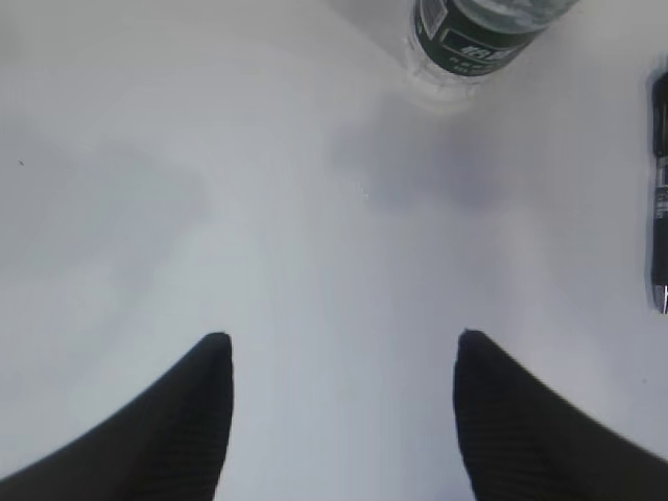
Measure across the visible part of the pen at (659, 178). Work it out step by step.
Actual span ≈ 12.7 cm
Endpoints: (659, 78), (659, 310)
Apparent span = 310 - 78 = 232 px
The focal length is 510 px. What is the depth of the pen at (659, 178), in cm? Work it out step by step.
Distance from the camera = focal length * actual span / apparent span = 510 * 12.7 / 232 = 27.9 cm
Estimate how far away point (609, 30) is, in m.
0.284
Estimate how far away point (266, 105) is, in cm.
27.3
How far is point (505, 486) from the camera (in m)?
0.090
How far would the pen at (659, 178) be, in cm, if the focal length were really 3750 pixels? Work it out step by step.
Distance from the camera = focal length * actual span / apparent span = 3750 * 12.7 / 232 = 205.3 cm
